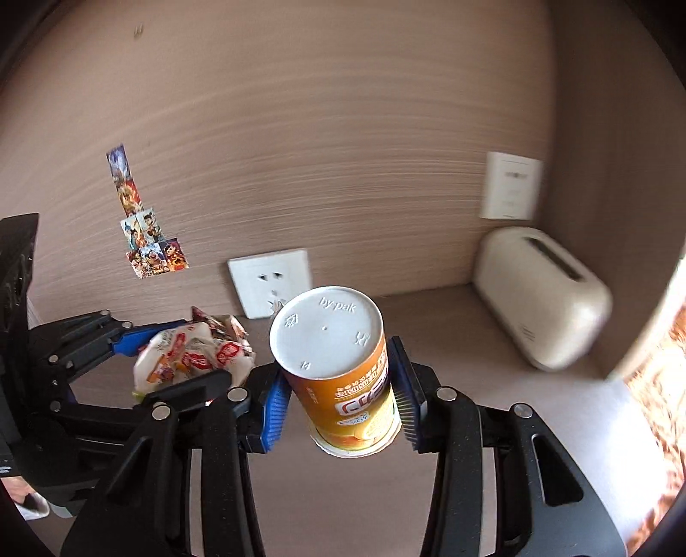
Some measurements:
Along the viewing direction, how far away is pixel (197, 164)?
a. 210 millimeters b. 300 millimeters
a
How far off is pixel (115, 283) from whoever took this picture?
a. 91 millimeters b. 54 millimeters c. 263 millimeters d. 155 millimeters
c
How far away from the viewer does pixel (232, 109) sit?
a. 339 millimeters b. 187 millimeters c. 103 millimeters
b
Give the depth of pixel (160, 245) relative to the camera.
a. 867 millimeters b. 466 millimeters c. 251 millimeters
c
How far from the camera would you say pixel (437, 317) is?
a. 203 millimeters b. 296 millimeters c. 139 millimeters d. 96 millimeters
b
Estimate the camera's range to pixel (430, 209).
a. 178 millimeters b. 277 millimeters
b
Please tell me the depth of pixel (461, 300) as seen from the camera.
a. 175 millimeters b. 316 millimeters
b
